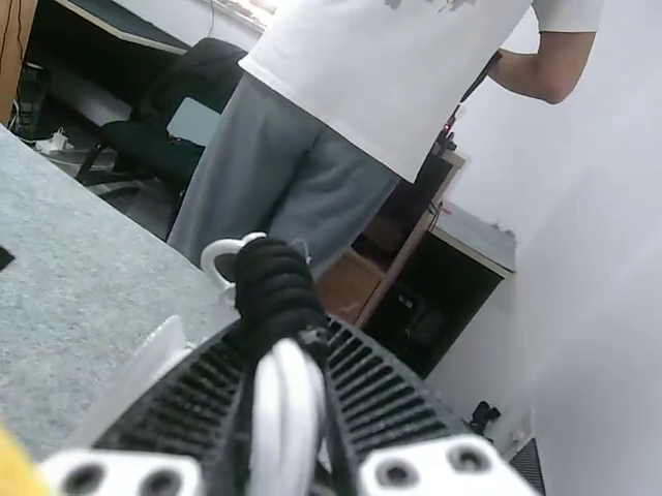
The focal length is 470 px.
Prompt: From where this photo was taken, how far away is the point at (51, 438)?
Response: Somewhere near 32.6 cm.

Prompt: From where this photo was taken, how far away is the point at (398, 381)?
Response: Somewhere near 9.9 cm.

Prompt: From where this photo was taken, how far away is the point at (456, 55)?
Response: Somewhere near 71.9 cm.

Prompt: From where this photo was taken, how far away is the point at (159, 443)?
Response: Somewhere near 8.5 cm.

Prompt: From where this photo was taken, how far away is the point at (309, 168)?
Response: Somewhere near 79.3 cm.

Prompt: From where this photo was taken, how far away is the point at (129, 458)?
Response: Somewhere near 7.6 cm.

